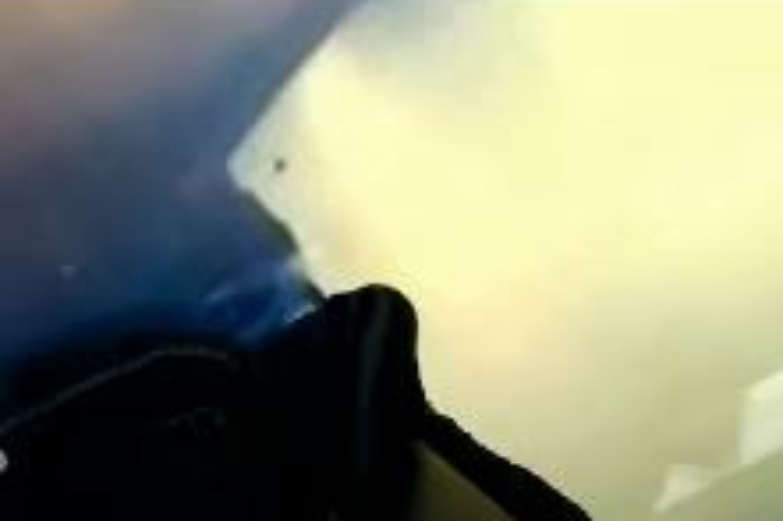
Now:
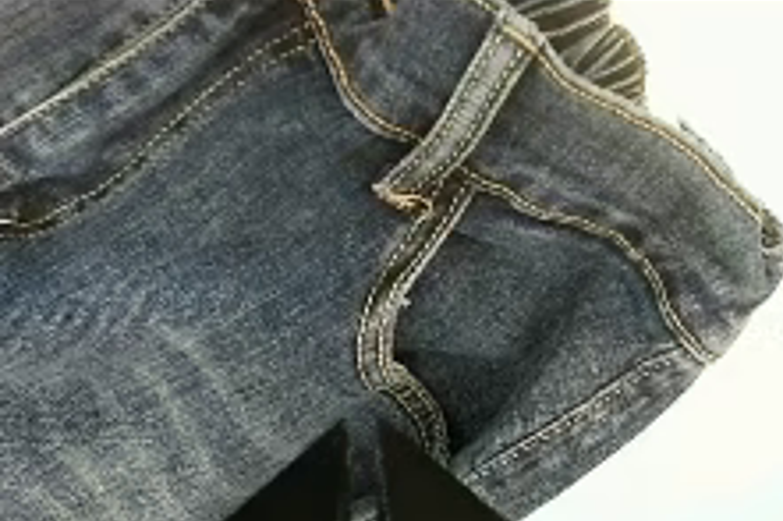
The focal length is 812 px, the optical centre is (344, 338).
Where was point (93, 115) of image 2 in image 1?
out of view
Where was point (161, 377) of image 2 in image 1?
out of view
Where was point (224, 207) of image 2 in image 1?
out of view
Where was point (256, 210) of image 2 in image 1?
out of view
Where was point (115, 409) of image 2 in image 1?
out of view
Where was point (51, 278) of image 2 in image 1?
out of view
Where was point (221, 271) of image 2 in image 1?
out of view
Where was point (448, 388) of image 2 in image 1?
out of view
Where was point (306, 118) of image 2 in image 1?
out of view
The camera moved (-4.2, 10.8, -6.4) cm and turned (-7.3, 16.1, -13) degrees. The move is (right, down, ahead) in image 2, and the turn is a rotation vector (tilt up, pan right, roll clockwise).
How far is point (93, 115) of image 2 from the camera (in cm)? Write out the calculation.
Match in image 1: out of view, so can't triangulate
Estimated depth ~ 20.4 cm
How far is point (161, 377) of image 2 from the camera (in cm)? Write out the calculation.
Match in image 1: out of view, so can't triangulate
Estimated depth ~ 22.6 cm
